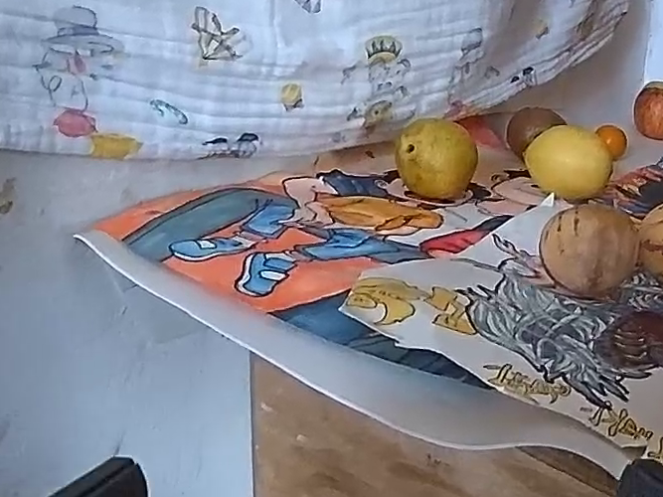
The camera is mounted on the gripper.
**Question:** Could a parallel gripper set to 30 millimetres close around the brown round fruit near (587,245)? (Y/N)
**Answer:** N

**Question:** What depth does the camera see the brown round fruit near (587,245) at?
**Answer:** About 332 millimetres.

